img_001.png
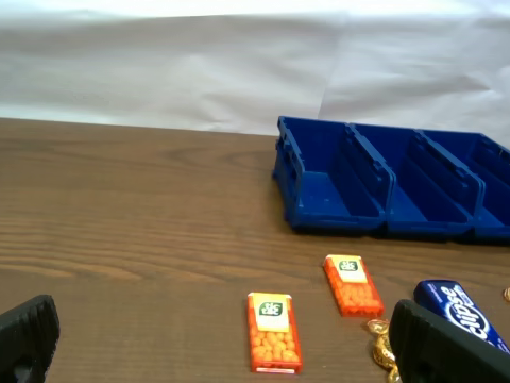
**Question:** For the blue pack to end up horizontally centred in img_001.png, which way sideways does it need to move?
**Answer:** left

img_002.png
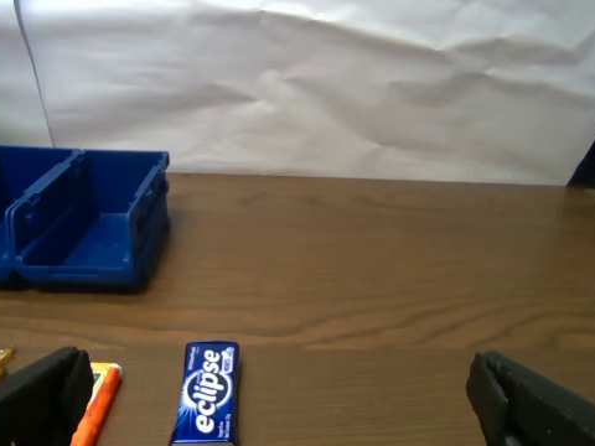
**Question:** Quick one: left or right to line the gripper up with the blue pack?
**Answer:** left

